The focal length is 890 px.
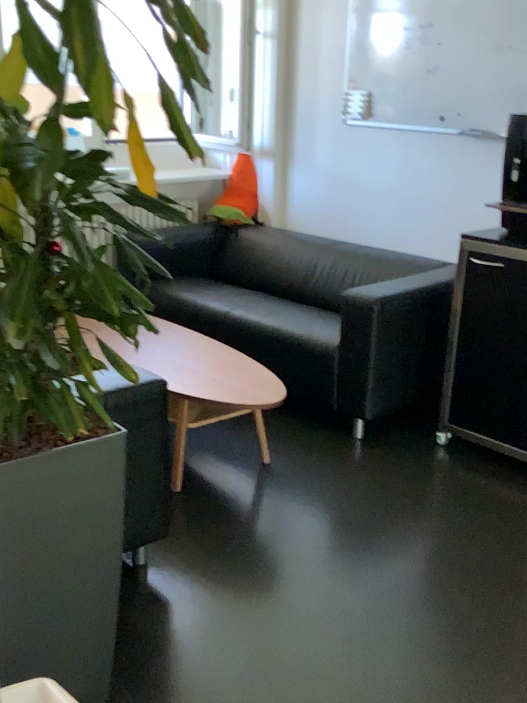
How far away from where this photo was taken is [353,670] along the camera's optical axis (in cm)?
233

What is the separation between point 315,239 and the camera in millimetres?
4983

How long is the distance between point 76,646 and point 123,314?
2.68 ft

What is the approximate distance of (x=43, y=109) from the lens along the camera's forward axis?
1829 mm

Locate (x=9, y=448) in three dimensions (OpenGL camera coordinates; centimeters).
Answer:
(-53, -20, -185)

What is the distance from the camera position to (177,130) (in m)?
1.81

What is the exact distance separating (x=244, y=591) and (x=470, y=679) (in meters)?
0.73

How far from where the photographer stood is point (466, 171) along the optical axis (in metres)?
4.18

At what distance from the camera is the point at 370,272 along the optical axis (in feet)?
13.8

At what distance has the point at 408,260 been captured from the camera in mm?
4507

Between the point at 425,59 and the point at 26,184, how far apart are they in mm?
2961

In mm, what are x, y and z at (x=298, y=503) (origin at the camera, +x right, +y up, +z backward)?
(132, -562, -3250)

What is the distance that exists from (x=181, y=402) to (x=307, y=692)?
1.22 meters

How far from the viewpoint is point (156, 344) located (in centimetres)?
365

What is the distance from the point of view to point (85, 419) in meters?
1.84

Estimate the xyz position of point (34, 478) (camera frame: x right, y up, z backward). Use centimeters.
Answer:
(-48, -27, -186)

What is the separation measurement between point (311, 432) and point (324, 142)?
1748 millimetres
